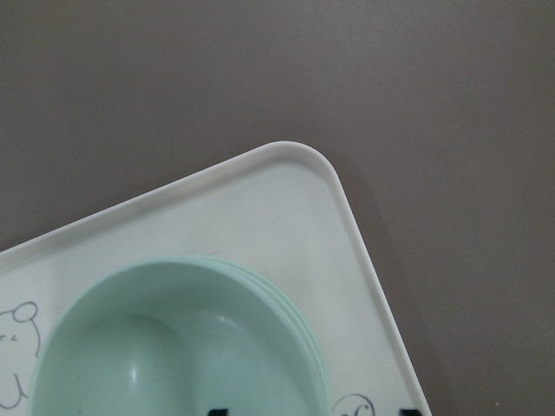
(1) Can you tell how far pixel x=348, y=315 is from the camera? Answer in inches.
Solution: 9.5 in.
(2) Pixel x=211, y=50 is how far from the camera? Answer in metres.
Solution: 0.262 m.
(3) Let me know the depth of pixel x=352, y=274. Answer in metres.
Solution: 0.243 m.
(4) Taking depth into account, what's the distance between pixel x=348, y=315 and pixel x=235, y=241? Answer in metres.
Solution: 0.083 m.
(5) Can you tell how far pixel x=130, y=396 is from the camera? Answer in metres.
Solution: 0.218 m.
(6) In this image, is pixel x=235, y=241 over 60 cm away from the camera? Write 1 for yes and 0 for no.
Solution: 0
